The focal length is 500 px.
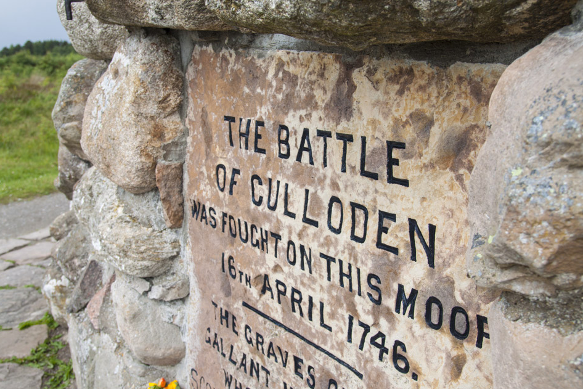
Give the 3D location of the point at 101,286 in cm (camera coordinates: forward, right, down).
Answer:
(236, -89, 43)

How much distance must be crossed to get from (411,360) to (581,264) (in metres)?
0.56

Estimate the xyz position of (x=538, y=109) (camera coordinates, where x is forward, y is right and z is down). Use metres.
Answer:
(0.62, 0.30, -0.10)

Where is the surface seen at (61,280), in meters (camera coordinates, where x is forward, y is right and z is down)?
(2.78, -1.28, 0.48)

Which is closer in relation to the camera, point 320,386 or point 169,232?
point 320,386

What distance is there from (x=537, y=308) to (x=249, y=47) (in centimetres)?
103

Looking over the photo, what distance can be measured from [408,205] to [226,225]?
76 cm

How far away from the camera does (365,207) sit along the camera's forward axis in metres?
1.14

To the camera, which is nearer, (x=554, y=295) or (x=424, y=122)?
(x=554, y=295)

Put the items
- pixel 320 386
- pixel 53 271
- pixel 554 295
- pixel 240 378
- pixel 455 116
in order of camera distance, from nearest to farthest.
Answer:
1. pixel 554 295
2. pixel 455 116
3. pixel 320 386
4. pixel 240 378
5. pixel 53 271

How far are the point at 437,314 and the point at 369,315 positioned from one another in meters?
0.20

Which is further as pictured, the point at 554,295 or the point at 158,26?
the point at 158,26

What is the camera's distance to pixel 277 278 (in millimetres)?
1466

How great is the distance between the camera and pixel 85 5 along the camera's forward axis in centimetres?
208

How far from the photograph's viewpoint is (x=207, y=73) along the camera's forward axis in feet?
5.30

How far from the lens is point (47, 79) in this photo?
1076 centimetres

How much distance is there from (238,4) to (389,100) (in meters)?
0.38

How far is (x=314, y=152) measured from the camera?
1.25m

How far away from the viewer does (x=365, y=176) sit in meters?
1.12

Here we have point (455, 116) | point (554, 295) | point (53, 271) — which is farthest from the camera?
point (53, 271)

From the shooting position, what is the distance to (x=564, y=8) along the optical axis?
2.21ft

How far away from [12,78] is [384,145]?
36.4 ft

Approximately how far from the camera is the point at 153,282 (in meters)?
1.99
